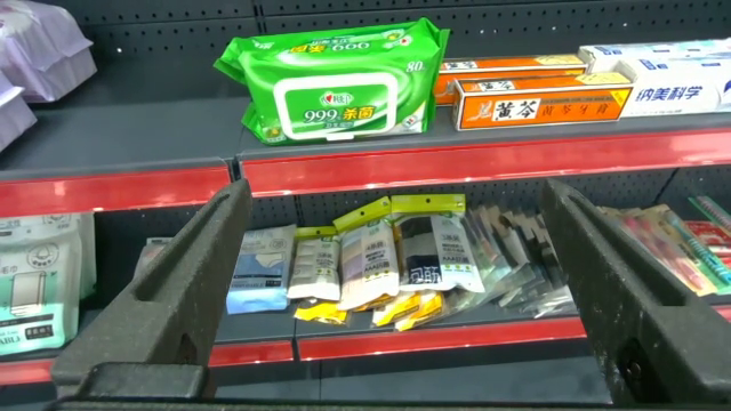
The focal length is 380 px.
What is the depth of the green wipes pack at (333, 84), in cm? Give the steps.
Real size: about 17.4 cm
Opposite edges: (250, 93), (436, 73)
Size in pixels = sqrt((436 - 250)^2 + (93 - 73)^2) = 187 px
Distance from the camera = focal length * real size / size in pixels = 380 * 17.4 / 187 = 35.4 cm
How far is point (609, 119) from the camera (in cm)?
43.1
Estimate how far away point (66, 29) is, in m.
0.495
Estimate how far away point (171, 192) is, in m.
0.400
